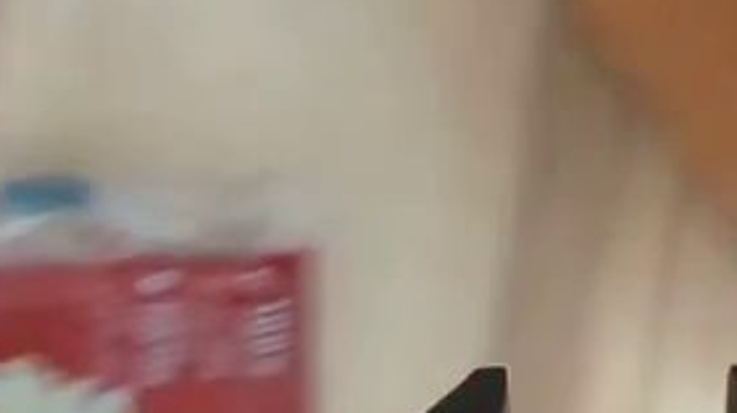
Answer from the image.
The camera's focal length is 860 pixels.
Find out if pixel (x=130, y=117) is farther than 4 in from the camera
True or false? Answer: True
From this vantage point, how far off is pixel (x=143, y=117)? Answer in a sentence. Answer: Relative to the camera, pixel (x=143, y=117) sits at a depth of 0.180 m.
